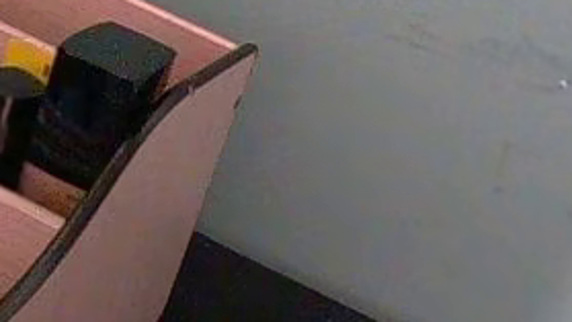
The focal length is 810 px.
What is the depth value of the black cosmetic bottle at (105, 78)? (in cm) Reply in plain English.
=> The depth is 22.9 cm.
